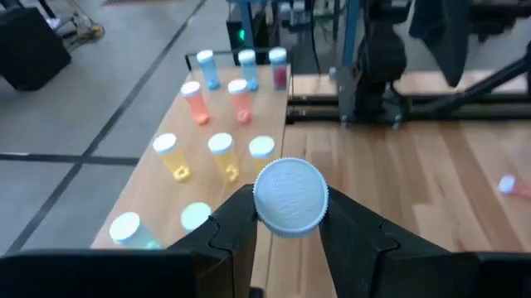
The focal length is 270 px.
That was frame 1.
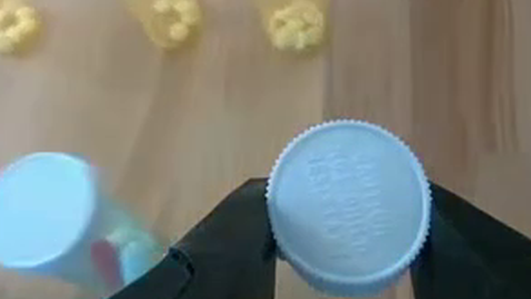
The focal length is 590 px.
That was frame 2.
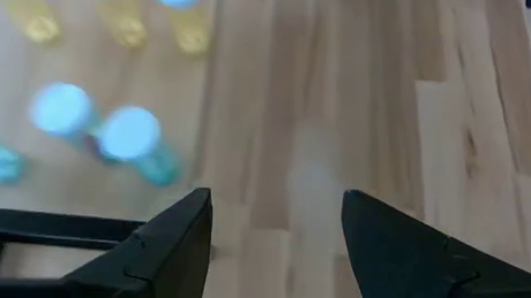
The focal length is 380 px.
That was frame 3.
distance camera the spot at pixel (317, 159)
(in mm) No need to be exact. 381
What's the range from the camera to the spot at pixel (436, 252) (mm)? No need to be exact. 70
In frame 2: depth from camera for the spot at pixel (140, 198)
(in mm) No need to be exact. 191
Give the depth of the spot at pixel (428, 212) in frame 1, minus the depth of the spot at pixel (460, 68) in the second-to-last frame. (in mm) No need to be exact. 71
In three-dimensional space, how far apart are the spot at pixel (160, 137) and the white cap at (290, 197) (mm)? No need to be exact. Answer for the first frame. 245
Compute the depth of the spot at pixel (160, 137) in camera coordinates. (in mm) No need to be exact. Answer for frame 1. 298
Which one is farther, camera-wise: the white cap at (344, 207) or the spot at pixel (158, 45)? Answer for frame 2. spot at pixel (158, 45)
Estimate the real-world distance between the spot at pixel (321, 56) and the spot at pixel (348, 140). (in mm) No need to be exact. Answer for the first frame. 1816
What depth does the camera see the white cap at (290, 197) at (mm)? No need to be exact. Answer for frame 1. 91
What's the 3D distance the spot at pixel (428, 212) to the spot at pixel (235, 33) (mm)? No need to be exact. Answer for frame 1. 1627
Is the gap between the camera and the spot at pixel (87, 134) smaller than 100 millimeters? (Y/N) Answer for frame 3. N.
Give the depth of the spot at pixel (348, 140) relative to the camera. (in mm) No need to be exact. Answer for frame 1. 538
